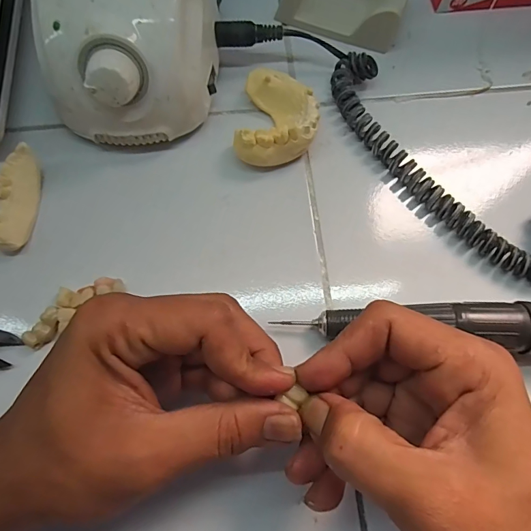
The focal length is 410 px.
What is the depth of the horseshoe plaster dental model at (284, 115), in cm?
27.5
